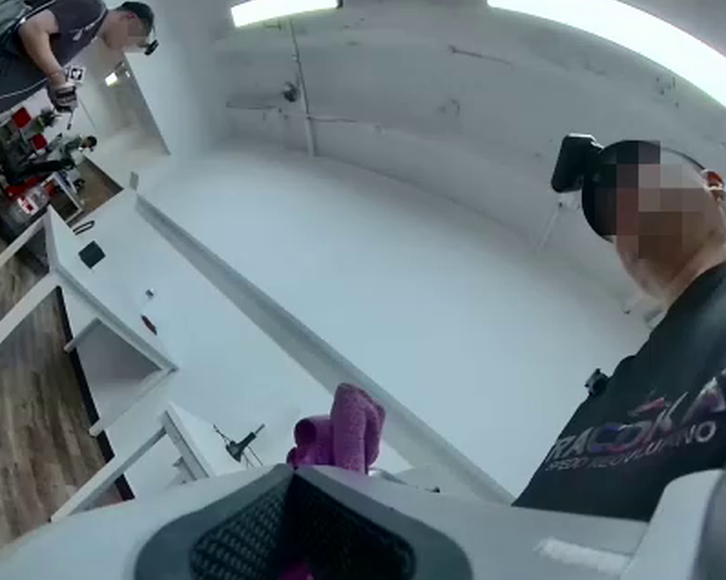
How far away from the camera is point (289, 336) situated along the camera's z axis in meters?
1.564

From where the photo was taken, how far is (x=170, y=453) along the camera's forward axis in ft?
3.429

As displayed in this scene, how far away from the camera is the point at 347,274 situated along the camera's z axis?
172.4cm

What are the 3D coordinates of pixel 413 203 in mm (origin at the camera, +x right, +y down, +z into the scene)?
(404, -680, 2230)

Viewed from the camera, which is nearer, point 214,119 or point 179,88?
point 179,88

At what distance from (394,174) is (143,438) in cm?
254.1

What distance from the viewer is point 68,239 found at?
37.23 inches

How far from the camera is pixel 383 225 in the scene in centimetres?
203.9

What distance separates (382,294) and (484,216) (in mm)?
1164

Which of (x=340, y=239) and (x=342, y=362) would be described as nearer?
(x=342, y=362)

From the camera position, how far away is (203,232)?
1.990m

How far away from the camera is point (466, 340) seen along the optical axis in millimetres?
1472

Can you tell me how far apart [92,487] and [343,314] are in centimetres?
141.4

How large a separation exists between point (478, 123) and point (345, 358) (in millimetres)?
1859

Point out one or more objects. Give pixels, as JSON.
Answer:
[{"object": "cloth", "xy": [342, 427]}]

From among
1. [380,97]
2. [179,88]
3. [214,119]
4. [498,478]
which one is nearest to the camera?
[498,478]

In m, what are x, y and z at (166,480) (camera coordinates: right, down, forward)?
(-0.950, 0.964, 0.952)

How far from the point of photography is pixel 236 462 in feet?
2.695
